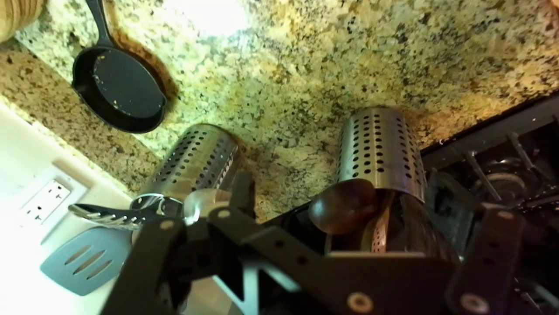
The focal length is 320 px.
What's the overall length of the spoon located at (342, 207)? 3.0 inches
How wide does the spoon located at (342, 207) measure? 2.1 inches
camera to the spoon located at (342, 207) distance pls 13.3 inches
